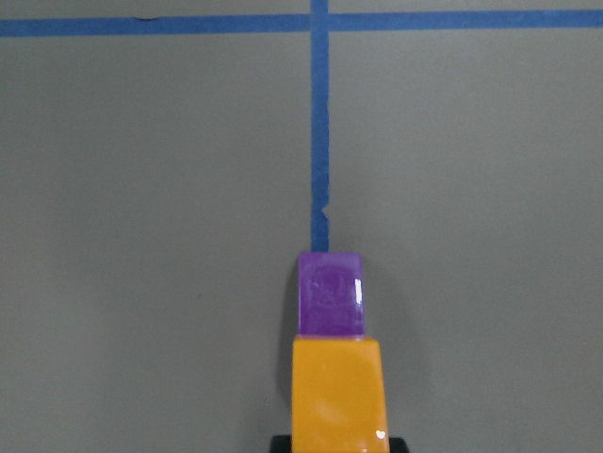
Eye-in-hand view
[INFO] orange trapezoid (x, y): 336,393
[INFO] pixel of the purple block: 331,293
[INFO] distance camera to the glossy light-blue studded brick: no glossy light-blue studded brick in this image
